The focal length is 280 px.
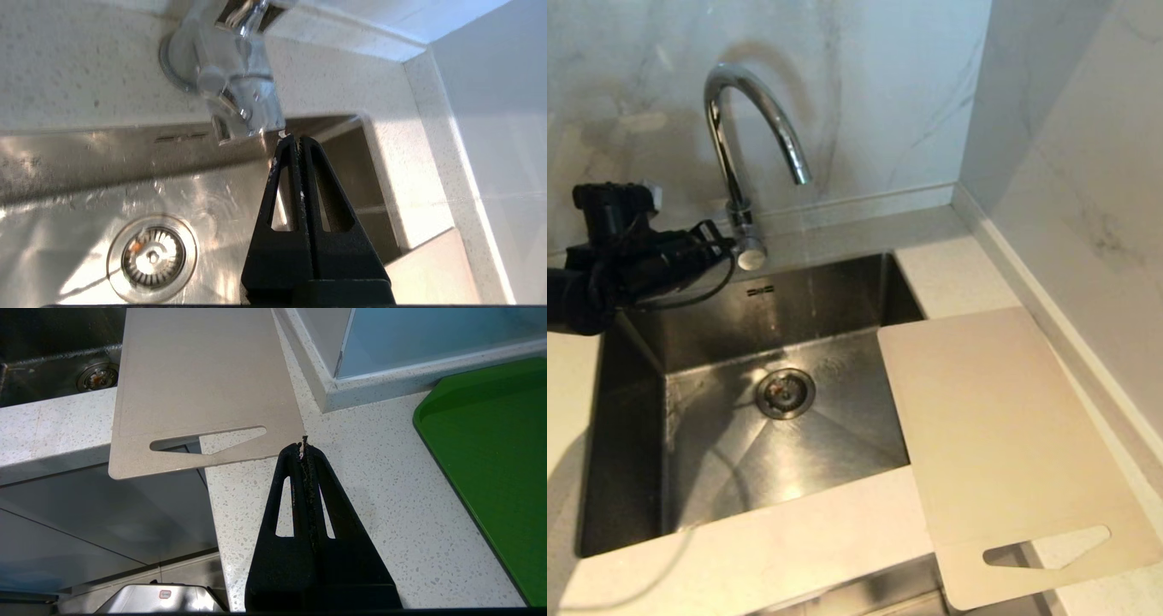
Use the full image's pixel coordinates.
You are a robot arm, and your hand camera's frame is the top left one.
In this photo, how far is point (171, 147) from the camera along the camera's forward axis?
0.914 feet

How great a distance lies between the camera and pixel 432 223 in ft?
1.436

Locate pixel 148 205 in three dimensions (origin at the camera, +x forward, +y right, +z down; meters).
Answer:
(0.391, -0.178, 0.067)

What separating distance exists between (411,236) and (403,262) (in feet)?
0.151

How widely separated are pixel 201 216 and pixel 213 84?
0.998 feet

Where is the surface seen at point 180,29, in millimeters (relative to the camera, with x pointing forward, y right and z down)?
(205, -69, -95)

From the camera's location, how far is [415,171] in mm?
446

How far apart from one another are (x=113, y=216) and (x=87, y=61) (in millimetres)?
239

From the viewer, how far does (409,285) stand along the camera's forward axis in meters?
0.362

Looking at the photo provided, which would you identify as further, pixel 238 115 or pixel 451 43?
pixel 451 43

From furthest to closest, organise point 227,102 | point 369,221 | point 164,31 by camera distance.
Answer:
1. point 369,221
2. point 164,31
3. point 227,102

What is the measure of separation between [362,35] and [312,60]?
89 mm

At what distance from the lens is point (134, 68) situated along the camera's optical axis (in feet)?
0.688

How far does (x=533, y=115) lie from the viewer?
406 millimetres

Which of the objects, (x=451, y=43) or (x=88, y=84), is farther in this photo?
(x=451, y=43)

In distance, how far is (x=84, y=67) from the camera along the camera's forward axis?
0.620 feet

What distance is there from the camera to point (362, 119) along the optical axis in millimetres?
398

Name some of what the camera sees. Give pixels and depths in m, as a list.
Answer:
- faucet [233, 81]: 0.178 m
